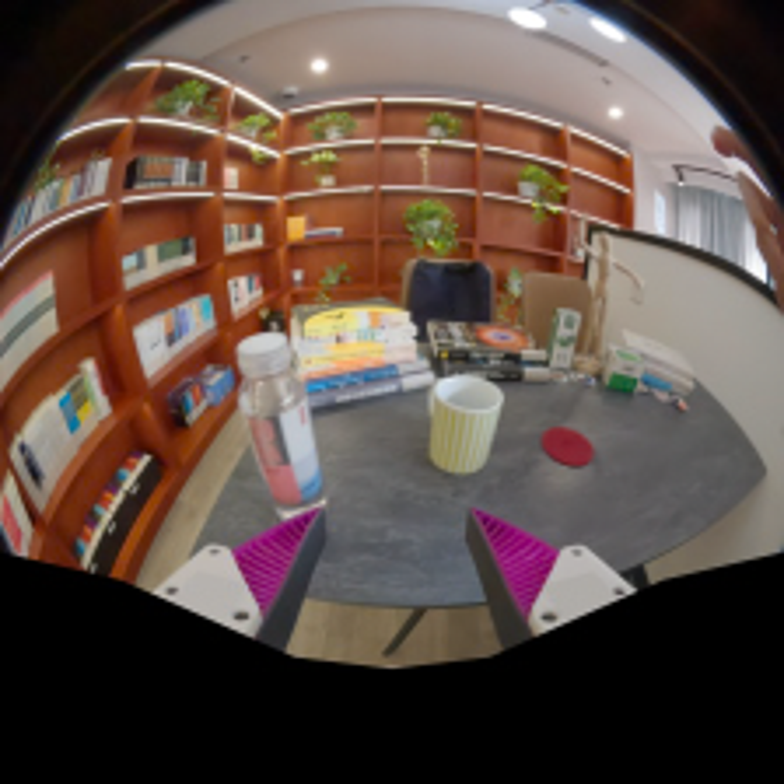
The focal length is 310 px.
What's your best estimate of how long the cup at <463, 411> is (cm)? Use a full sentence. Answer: The longest visible dimension of the cup at <463, 411> is 11.6 cm.
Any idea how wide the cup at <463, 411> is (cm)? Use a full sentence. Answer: The width of the cup at <463, 411> is 7.1 cm.
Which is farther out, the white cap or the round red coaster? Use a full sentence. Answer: Between the white cap and the round red coaster, the one lying at greater depth is the round red coaster.
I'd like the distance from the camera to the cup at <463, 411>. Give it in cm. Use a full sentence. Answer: The distance from the camera to the cup at <463, 411> comes out to 31.3 cm.
